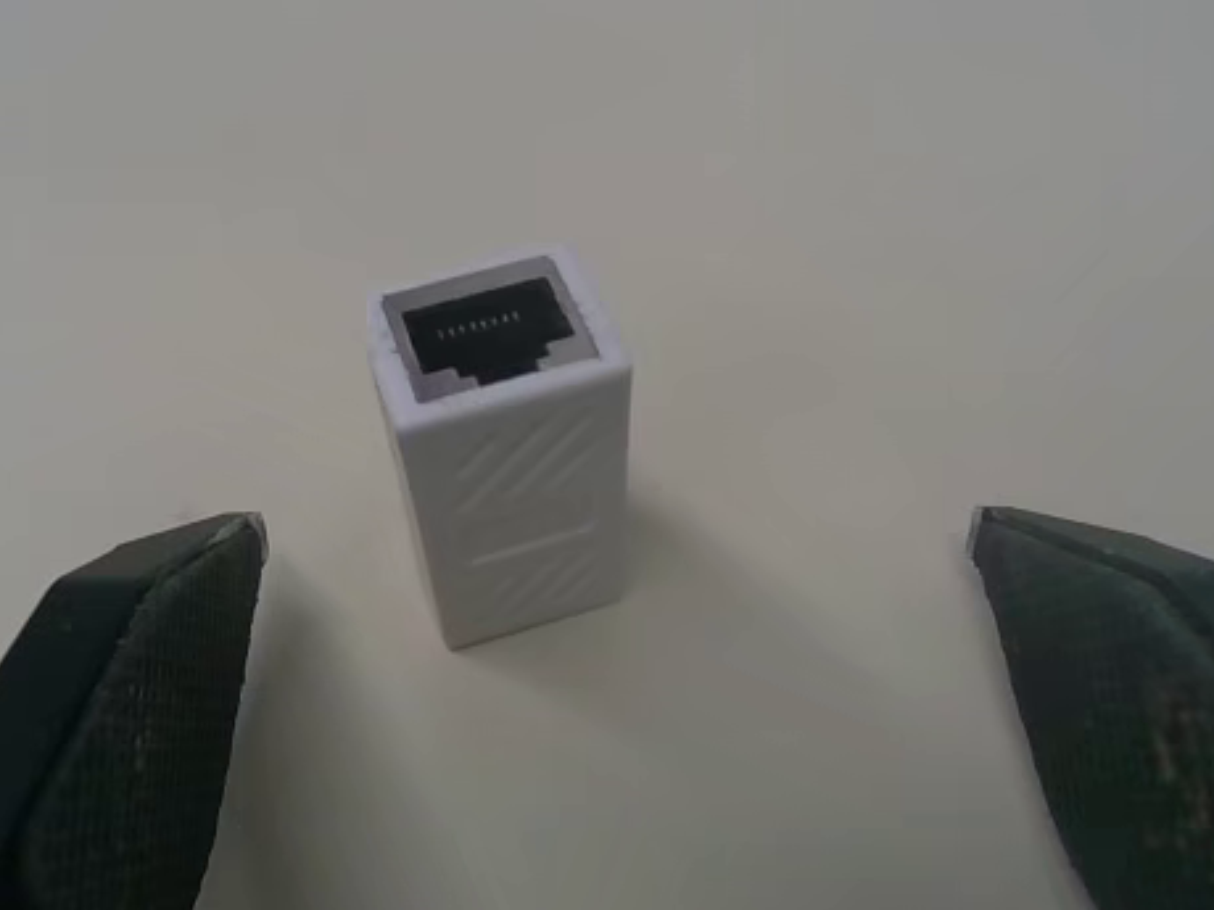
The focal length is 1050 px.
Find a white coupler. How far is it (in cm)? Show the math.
Pixel: (502, 441)
Edge pixels: (399, 476), (629, 417)
Span in pixels = sqrt((629 - 399)^2 + (476 - 417)^2) = 237 px
Actual span: about 2.0 cm
Distance from the camera = focal length * actual span / span in pixels = 1050 * 2.0 / 237 = 8.9 cm
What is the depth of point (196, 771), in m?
0.080
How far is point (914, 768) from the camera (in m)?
0.097
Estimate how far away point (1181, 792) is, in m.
0.067
